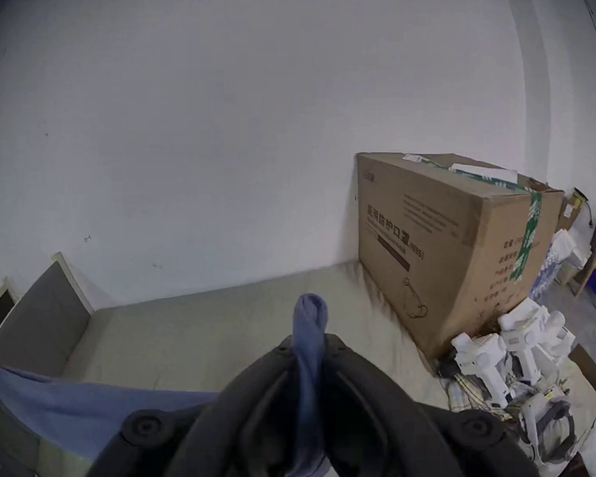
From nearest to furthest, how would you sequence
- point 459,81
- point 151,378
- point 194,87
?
point 151,378 → point 194,87 → point 459,81

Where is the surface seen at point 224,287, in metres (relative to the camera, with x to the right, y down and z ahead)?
(-0.340, 0.223, 0.993)

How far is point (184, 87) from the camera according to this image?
61.9 cm

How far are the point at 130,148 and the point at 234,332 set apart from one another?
79.7 centimetres

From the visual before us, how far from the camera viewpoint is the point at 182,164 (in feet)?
2.441

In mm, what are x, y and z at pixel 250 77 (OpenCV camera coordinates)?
(-173, -560, 650)

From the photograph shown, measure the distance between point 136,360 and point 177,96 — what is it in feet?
3.171

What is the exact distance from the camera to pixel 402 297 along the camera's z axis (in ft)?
2.245

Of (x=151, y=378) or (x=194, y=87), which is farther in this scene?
(x=194, y=87)

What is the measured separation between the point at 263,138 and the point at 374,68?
0.519 meters

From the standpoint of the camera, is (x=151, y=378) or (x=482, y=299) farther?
(x=151, y=378)

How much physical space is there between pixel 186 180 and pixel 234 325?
571 millimetres

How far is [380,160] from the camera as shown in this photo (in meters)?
0.691

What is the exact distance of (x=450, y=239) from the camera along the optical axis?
42.8 centimetres

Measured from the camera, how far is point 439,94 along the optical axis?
73.6 centimetres

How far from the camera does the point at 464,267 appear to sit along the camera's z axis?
392 mm

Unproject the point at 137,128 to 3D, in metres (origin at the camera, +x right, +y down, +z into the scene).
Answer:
(-0.605, -0.412, 0.642)

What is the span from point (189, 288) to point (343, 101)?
1040 millimetres

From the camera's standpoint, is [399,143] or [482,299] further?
[399,143]

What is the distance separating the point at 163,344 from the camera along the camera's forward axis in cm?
69.5

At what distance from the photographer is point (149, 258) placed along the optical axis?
2.862 ft

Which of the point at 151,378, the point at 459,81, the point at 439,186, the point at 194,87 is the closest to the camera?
the point at 439,186

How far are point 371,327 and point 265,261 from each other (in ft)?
1.721
